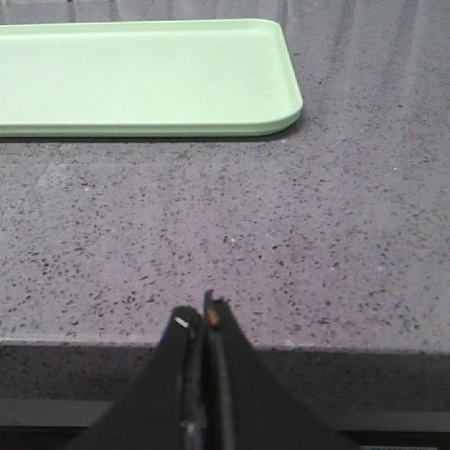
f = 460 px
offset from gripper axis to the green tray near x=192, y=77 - 0.6 cm left, 4.2 cm up
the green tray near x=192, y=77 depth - 39.8 cm
